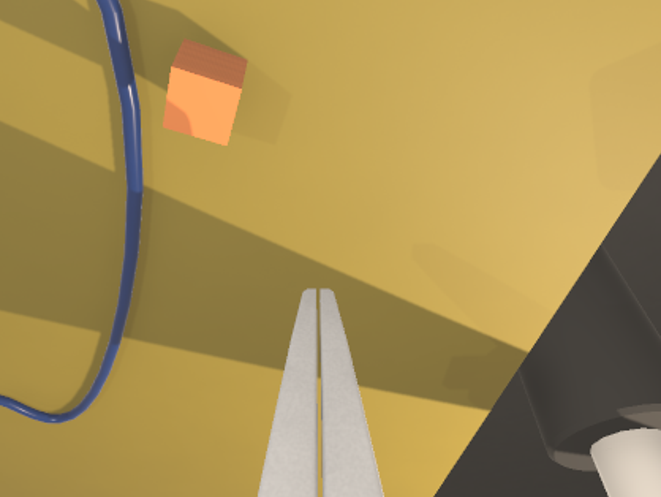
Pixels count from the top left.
**Question:** From where the camera sits, does the spot at (343, 18) lie nearer than the spot at (421, 119)? Format: JSON
**Answer:** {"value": true}

**Question:** From where the camera sits, does the spot at (38, 428) lie nearer than the spot at (377, 34)? Format: JSON
**Answer:** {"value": false}

**Question:** From where the camera sits, does the cube at (204, 92) lie nearer than the spot at (188, 382)? Format: JSON
**Answer:** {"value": true}

**Question:** From where the camera sits, does the spot at (472, 429) lie nearer than the spot at (435, 60)? Format: JSON
**Answer:** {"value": false}

**Question:** Could you work out the distance between the spot at (377, 34) and the cube at (204, 92) in mm? Format: JSON
**Answer:** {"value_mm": 51}

